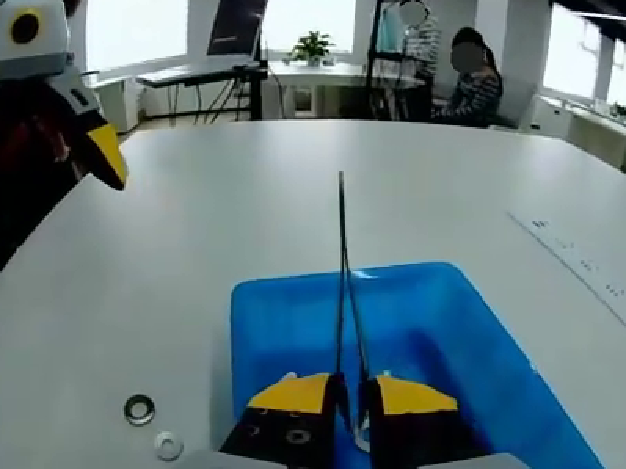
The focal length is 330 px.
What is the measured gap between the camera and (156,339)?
19.0 cm

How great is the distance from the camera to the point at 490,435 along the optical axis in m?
0.12

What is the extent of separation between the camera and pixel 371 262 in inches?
10.39

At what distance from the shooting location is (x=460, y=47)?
168.1cm

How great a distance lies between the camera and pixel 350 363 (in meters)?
0.18

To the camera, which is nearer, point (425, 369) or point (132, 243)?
point (425, 369)

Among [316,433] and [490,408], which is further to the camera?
[490,408]

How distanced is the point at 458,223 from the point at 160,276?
0.29 metres

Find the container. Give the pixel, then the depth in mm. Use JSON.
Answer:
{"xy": [463, 364], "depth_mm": 155}

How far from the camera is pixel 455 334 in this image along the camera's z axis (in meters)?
0.17

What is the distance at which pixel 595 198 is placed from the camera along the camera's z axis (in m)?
0.40

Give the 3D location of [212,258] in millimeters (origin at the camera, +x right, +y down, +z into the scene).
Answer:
(-84, 20, 267)

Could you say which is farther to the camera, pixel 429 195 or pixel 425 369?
pixel 429 195

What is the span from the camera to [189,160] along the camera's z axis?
1.544 feet

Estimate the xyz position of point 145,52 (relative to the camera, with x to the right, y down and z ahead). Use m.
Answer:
(-2.379, -2.427, 3.615)

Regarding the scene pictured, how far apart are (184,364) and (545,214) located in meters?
0.42

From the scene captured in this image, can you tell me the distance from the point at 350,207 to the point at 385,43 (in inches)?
66.82

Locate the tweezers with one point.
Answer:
[345, 267]

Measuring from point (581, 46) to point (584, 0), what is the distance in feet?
2.78
